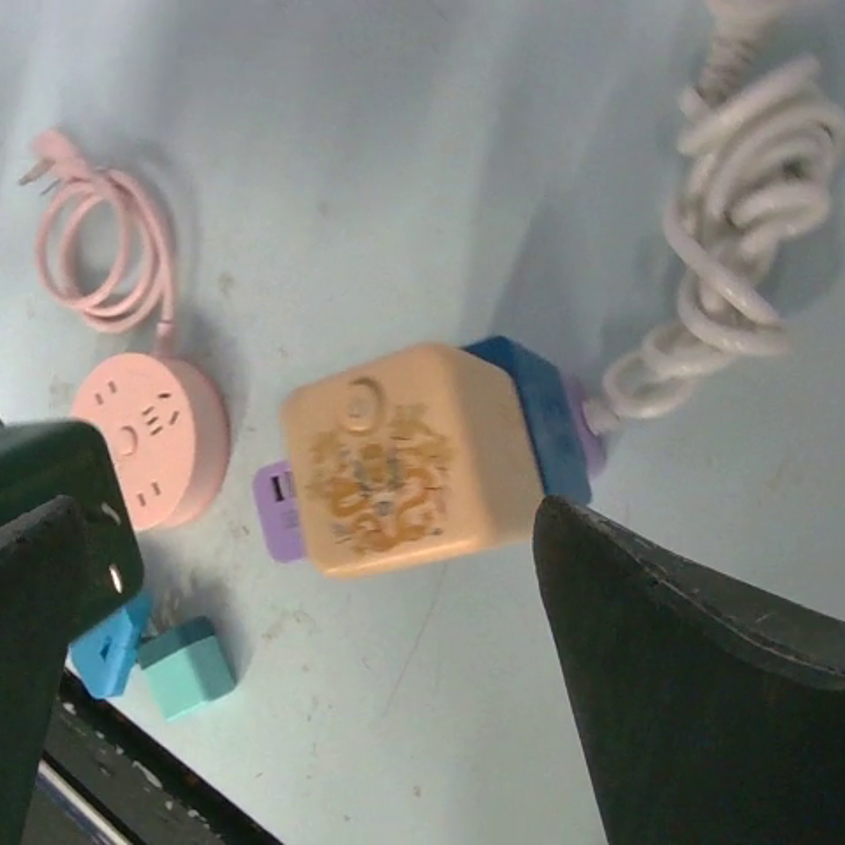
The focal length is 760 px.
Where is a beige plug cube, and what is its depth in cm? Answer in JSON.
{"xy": [405, 430], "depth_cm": 20.0}
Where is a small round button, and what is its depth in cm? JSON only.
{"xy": [363, 391], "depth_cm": 20.8}
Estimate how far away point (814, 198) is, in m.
0.247
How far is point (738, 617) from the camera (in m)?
0.086
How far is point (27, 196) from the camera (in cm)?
52.1
